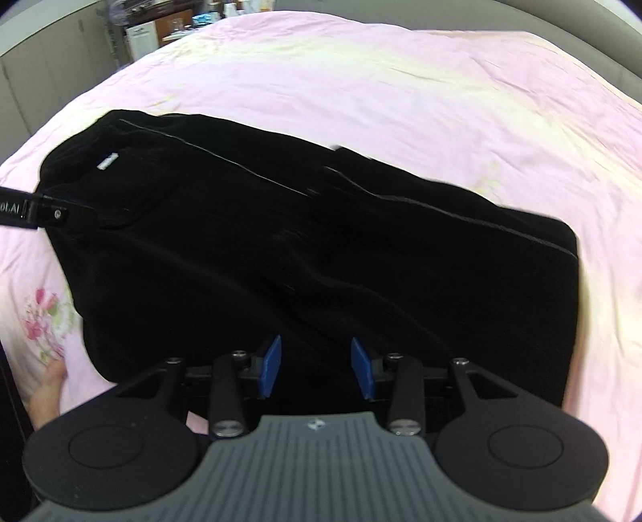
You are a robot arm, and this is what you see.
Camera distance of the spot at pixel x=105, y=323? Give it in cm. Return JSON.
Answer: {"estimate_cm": 16.1}
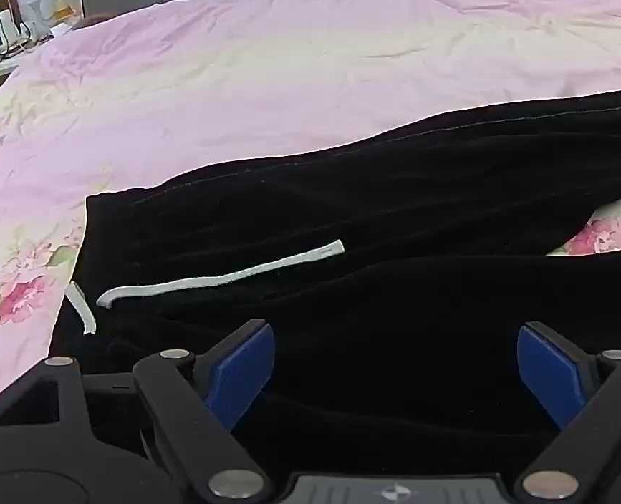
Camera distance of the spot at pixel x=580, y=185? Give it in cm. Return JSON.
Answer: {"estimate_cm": 48.7}
